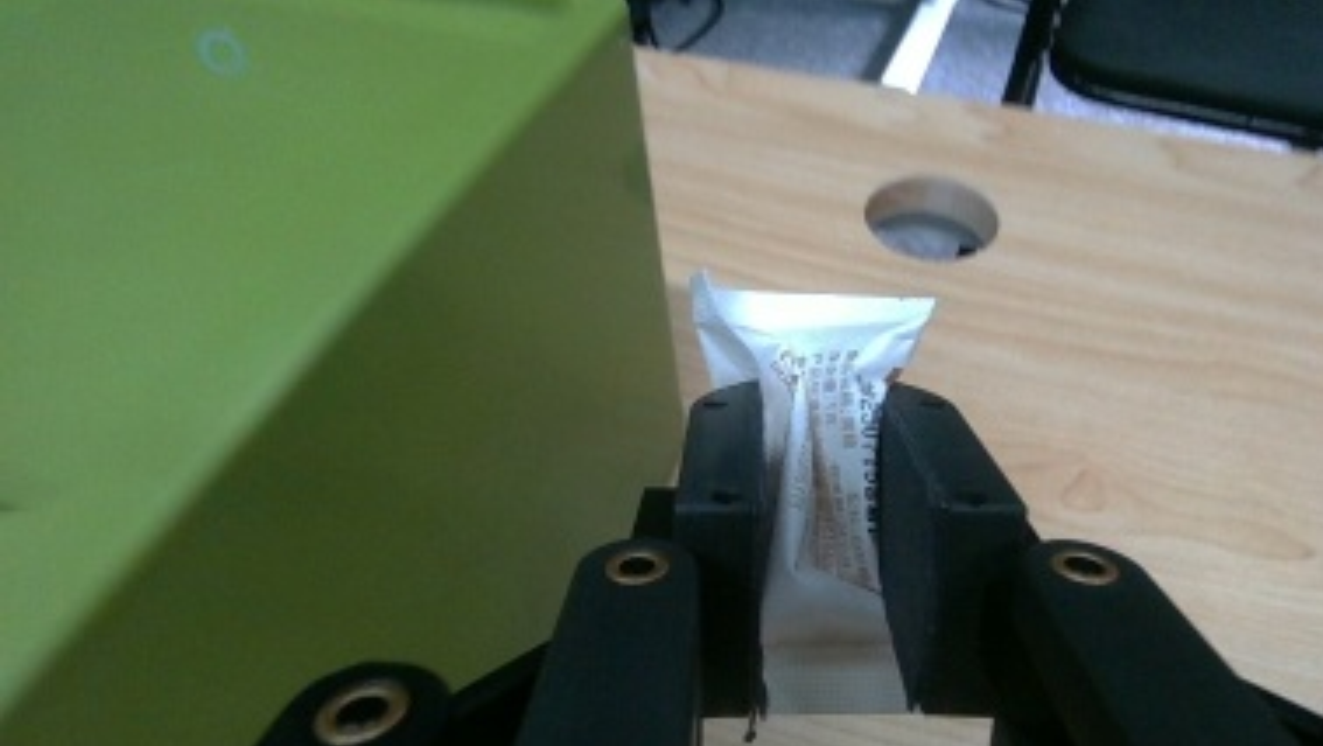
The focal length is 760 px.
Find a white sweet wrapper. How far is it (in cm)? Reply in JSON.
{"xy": [820, 344], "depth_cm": 9.5}
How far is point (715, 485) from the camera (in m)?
0.079
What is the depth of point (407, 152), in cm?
10.5
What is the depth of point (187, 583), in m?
0.070
